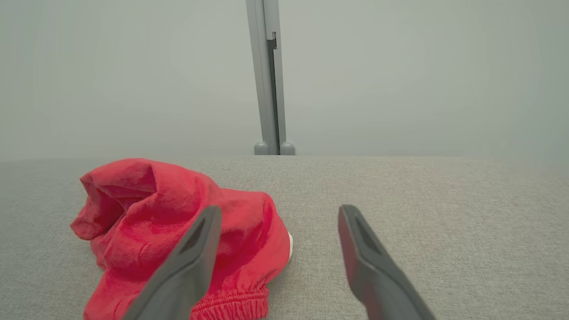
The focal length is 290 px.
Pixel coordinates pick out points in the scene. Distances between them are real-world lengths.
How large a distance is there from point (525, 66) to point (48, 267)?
2.861 ft

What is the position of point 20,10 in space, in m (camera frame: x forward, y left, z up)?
(0.706, 0.657, 0.373)

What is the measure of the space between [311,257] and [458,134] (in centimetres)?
61.9

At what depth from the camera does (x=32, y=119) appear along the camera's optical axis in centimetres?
85.2

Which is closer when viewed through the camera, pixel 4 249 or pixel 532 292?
pixel 532 292

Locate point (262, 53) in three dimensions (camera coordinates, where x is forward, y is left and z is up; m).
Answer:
(0.695, 0.052, 0.246)

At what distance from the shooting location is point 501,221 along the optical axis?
0.974 ft

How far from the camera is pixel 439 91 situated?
0.675 meters

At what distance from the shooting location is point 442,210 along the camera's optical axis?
0.316 meters

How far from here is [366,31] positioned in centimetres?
64.1

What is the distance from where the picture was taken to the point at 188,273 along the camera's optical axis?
7.3 centimetres

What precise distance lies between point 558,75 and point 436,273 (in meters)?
0.650

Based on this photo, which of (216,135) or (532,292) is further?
(216,135)

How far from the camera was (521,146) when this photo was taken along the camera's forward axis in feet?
2.310

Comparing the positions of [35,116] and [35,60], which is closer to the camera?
[35,60]

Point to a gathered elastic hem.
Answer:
(228, 311)

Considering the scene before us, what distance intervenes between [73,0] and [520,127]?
1085 millimetres

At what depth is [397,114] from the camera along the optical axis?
712 mm
